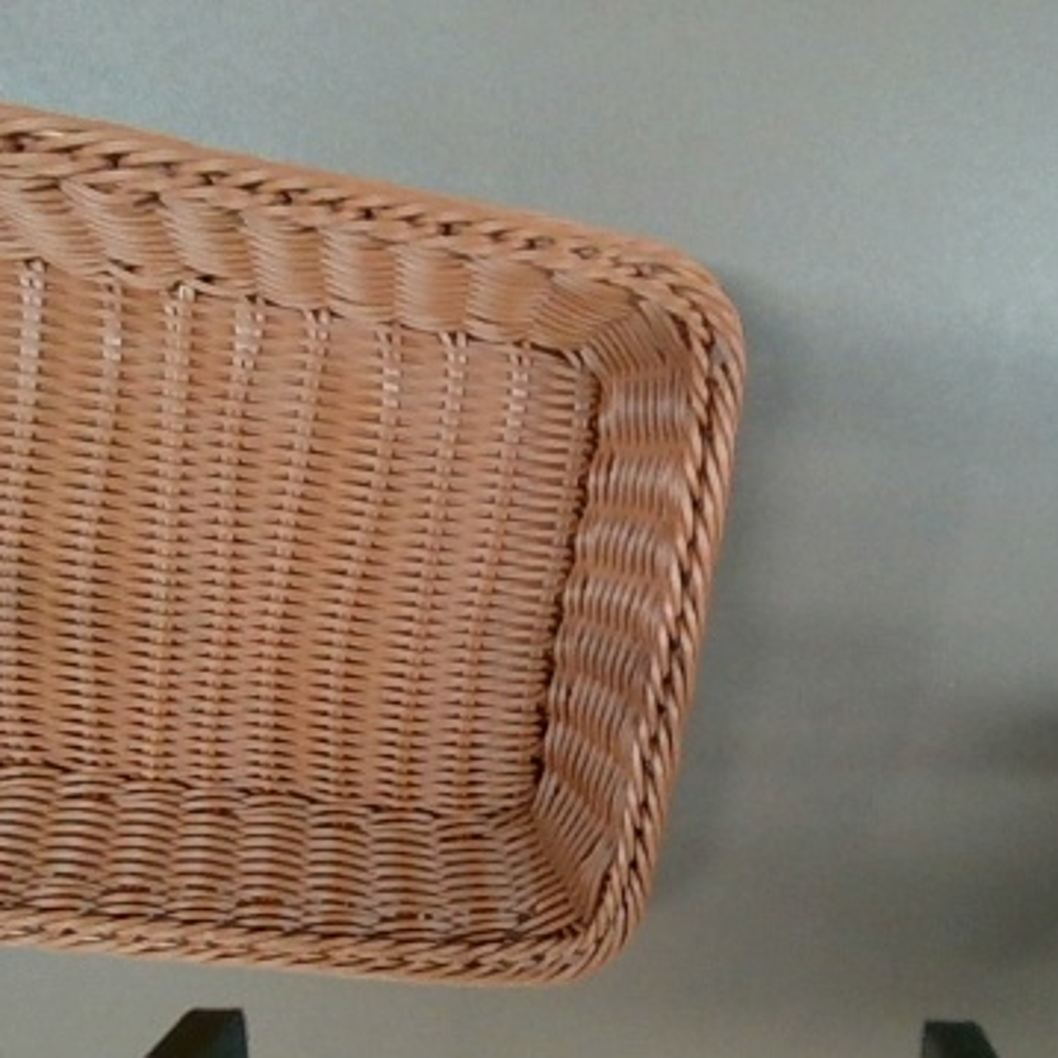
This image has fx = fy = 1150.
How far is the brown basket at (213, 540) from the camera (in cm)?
35.2
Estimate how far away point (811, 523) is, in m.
0.425
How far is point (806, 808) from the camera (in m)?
0.461
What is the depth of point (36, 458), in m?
0.367
